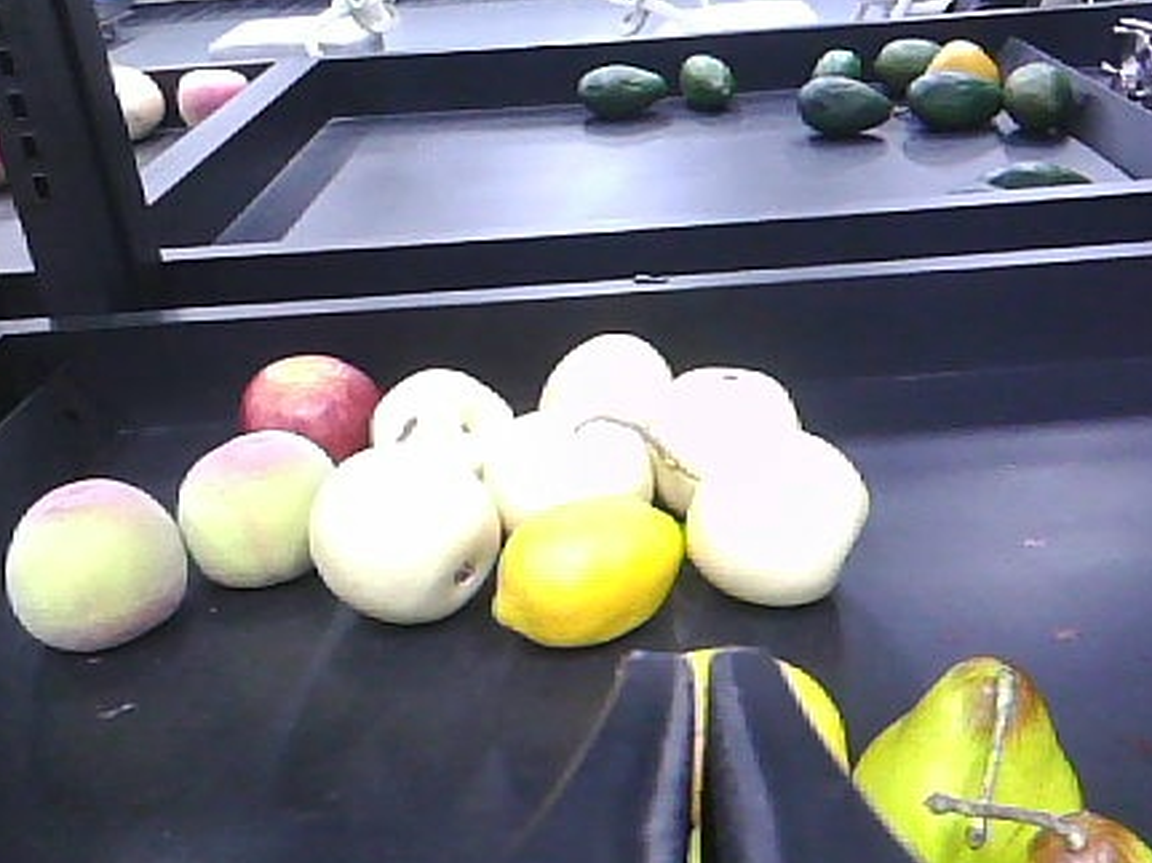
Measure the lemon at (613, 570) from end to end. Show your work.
Real size ≈ 8.1 cm
Opposite edges: (498, 570), (677, 570)
Apparent size = 677 - 498 = 179 px
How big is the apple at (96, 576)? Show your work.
Real size ≈ 8.0 cm
Opposite edges: (96, 479), (96, 650)
Apparent size = 650 - 479 = 171 px
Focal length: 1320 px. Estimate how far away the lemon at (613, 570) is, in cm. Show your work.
Distance from the camera = focal length · real size / apparent size = 1320 · 8.1 / 179 = 59.7 cm
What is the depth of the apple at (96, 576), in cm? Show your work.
Distance from the camera = focal length · real size / apparent size = 1320 · 8.0 / 171 = 61.8 cm
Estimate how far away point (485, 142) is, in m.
1.454
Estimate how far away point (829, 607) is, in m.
0.617
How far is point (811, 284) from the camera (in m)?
0.816
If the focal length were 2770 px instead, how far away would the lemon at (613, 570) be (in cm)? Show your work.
Distance from the camera = focal length · real size / apparent size = 2770 · 8.1 / 179 = 125.3 cm
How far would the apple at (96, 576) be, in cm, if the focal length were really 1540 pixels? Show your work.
Distance from the camera = focal length · real size / apparent size = 1540 · 8.0 / 171 = 72.0 cm
